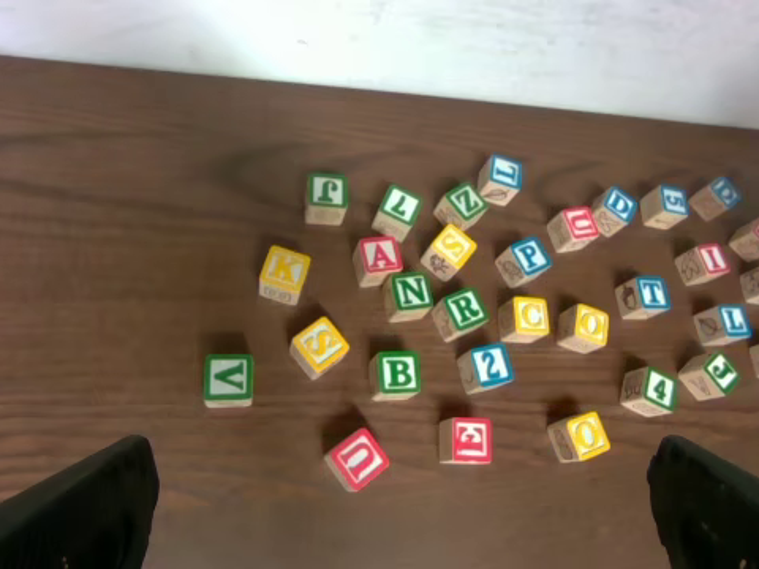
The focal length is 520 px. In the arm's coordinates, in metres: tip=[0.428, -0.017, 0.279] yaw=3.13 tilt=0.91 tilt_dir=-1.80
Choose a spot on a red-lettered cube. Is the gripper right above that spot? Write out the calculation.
Red-lettered cube: pixel (358, 459)
Going straight down, the gripper lands at: (282, 500)
Offset right in the image ≈ 0.044 m
Offset up in the image ≈ 0.026 m
Image right, in the arm's axes = (cos(yaw), sin(yaw)) = (cos(3.13), sin(3.13)) = (-1.000, 0.012)
Image up, in the arm's axes = (-sin(yaw), cos(yaw)) = (-0.012, -1.000)
Move = offset right × image right + offset up × image up = 0.044 × (-1.000, 0.012) + 0.026 × (-0.012, -1.000) = (-0.044, -0.025) m
Goal = tip + move = (0.428, -0.017) + (-0.044, -0.025) = (0.384, -0.042) m
Length of the move = √((-0.044)² + (-0.025)²) = 0.051 m
Lined up (within 0.02 m)? 0.051 ≥ 0.02, so no
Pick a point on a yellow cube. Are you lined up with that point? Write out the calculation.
Yellow cube: pixel (320, 346)
Going straight down, the gripper lands at: (282, 500)
Offset right in the image ≈ 0.014 m
Offset up in the image ≈ 0.099 m
Image right, in the arm's axes = (cos(yaw), sin(yaw)) = (cos(3.13), sin(3.13)) = (-1.000, 0.012)
Image up, in the arm's axes = (-sin(yaw), cos(yaw)) = (-0.012, -1.000)
Move = offset right × image right + offset up × image up = 0.014 × (-1.000, 0.012) + 0.099 × (-0.012, -1.000) = (-0.015, -0.099) m
Goal = tip + move = (0.428, -0.017) + (-0.015, -0.099) = (0.413, -0.116) m
Length of the move = √((-0.015)² + (-0.099)²) = 0.100 m
Lined up (within 0.02 m)? 0.100 ≥ 0.02, so no
